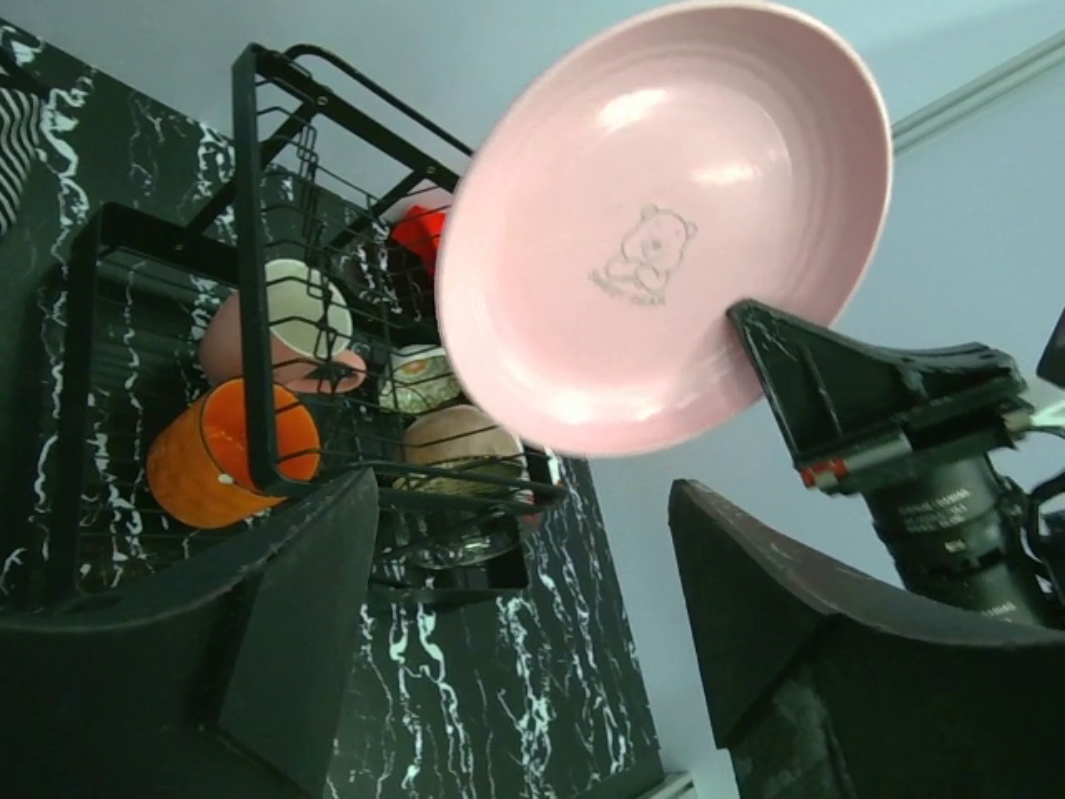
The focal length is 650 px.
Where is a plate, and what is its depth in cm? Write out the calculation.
Position in the image: (693, 167)
Edge pixels: (481, 407), (841, 40)
Span in pixels = √((841 - 481)² + (407 - 40)²) = 514 px
True span ≈ 19.2 cm
Distance from the camera = focal length × true span / span in pixels = 650 × 19.2 / 514 = 24.3 cm
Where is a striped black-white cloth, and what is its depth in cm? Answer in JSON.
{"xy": [27, 109], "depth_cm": 49.0}
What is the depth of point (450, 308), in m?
0.246
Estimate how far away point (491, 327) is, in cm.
26.8
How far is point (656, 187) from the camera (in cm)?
26.8
